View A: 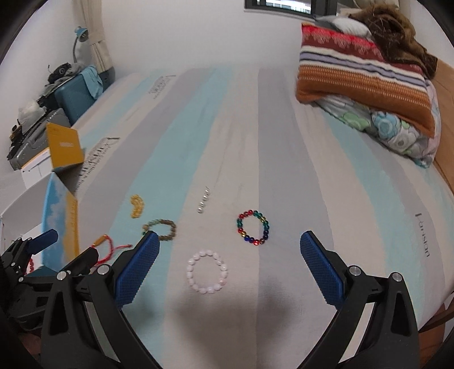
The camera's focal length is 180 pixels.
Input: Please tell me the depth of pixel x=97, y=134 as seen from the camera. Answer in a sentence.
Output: Pixel x=97, y=134 sits about 53.9 centimetres away.
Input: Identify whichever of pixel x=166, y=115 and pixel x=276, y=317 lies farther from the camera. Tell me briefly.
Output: Pixel x=166, y=115, by depth.
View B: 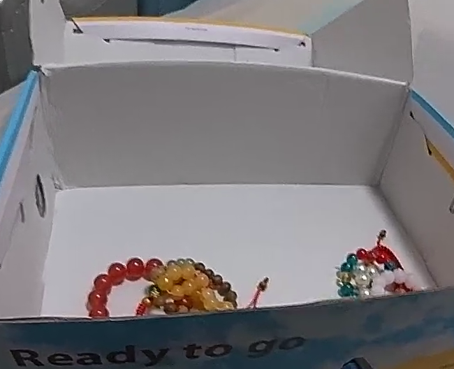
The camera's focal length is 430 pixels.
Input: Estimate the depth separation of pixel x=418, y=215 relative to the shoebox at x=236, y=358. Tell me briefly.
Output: 19.8 centimetres more distance.
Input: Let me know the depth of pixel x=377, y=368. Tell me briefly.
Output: 21.6 centimetres, roughly.
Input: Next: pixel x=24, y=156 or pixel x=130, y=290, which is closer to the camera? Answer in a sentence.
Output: Pixel x=24, y=156 is closer.
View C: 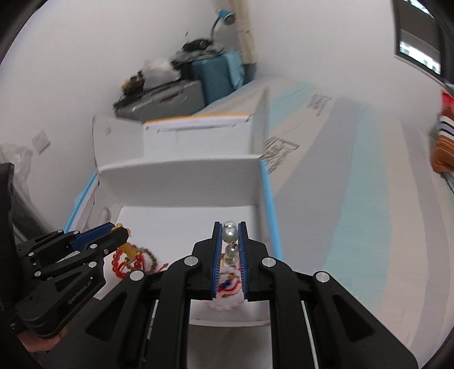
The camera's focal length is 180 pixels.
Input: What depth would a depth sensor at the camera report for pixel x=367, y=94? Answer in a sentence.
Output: That's 71.5 centimetres.
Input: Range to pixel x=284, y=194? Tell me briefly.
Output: Roughly 37.5 centimetres from the viewpoint.
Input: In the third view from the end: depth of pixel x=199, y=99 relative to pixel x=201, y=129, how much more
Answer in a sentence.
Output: It's 14.2 centimetres deeper.
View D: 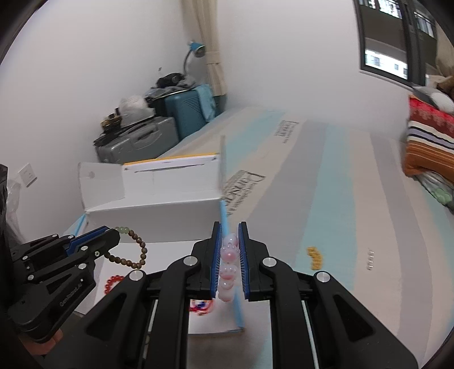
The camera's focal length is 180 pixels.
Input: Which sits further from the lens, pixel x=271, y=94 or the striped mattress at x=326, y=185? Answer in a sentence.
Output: I'd go with pixel x=271, y=94.
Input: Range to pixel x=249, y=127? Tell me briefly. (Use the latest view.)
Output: Roughly 96.5 centimetres.
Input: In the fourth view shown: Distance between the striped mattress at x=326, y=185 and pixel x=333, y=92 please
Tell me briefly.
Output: Looks like 73.7 centimetres.
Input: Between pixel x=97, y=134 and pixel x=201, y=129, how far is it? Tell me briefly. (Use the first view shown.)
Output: Around 45.3 centimetres, point to point.
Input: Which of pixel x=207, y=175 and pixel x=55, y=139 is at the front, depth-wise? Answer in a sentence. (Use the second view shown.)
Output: The nearer one is pixel x=55, y=139.
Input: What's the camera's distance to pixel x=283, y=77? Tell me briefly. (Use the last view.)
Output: Maybe 96.3 centimetres.
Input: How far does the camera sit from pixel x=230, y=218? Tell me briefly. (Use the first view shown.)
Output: Close to 32.0 centimetres.
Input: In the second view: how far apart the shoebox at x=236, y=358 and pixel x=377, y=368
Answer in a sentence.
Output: The distance is about 9.5 centimetres.
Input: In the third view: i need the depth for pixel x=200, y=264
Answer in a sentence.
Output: That's 7.1 centimetres.
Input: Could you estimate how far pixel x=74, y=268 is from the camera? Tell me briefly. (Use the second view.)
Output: Maybe 30.1 centimetres.
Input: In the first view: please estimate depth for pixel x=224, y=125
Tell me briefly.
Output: Maybe 53.8 centimetres.
